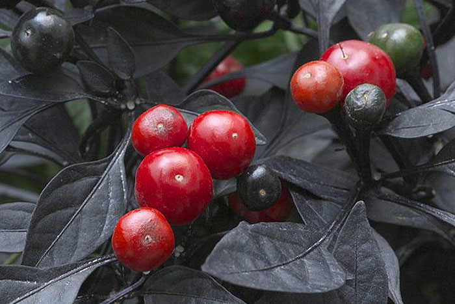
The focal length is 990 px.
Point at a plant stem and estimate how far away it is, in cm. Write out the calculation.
Position in the image: (210, 66)
Edge pixels: (184, 91), (234, 41)
Size in pixels = sqrt((234 - 184)^2 + (91 - 41)^2) = 71 px
True size ≈ 2.1 cm
Distance from the camera = focal length * true size / size in pixels = 990 * 2.1 / 71 = 29.3 cm
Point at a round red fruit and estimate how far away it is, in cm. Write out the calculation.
Position in the image: (174, 184)
Edge pixels: (141, 162), (206, 206)
Size in pixels = sqrt((206 - 141)^2 + (206 - 162)^2) = 78 px
True size ≈ 1.6 cm
Distance from the camera = focal length * true size / size in pixels = 990 * 1.6 / 78 = 20.3 cm
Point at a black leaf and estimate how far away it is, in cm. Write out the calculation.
Position in the image: (275, 259)
Edge pixels: (212, 251), (342, 268)
Size in pixels = sqrt((342 - 212)^2 + (268 - 251)^2) = 131 px
True size ≈ 2.5 cm
Distance from the camera = focal length * true size / size in pixels = 990 * 2.5 / 131 = 18.9 cm
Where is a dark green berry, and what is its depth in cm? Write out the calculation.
Position in the image: (41, 40)
Edge pixels: (25, 67), (58, 12)
Size in pixels = sqrt((58 - 25)^2 + (67 - 12)^2) = 64 px
True size ≈ 1.4 cm
Distance from the camera = focal length * true size / size in pixels = 990 * 1.4 / 64 = 21.7 cm
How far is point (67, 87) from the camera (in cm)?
23.4
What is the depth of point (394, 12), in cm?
28.9
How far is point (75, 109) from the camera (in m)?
0.390
